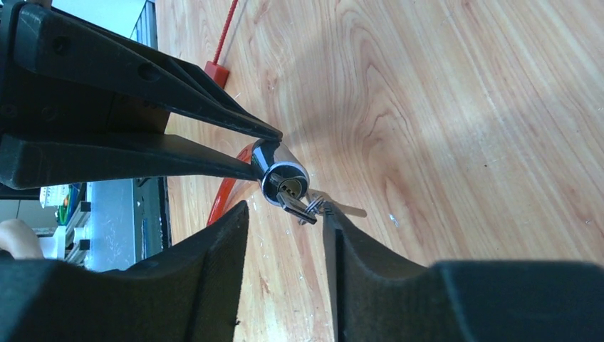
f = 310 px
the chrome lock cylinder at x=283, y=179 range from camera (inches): 6.0
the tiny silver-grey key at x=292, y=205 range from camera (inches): 5.7
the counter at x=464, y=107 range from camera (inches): 6.8
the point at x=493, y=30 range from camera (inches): 6.5
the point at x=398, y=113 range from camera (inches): 8.0
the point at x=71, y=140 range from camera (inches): 5.3
